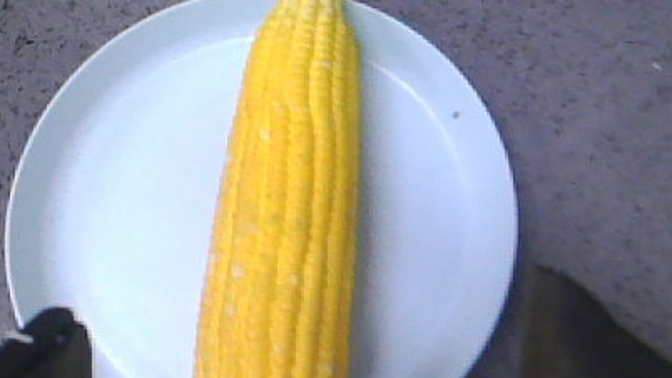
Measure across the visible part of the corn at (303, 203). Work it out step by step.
Real span ≈ 4.6 cm
Opposite edges: (219, 198), (354, 206)
Apparent span = sqrt((354 - 219)^2 + (206 - 198)^2) = 135 px
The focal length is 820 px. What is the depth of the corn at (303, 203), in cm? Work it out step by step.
Distance from the camera = focal length * real span / apparent span = 820 * 4.6 / 135 = 27.9 cm
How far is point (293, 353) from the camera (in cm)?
25.7
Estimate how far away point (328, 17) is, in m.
0.297
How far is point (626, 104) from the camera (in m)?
0.326
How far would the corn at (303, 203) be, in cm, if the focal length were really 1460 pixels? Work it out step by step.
Distance from the camera = focal length * real span / apparent span = 1460 * 4.6 / 135 = 49.7 cm
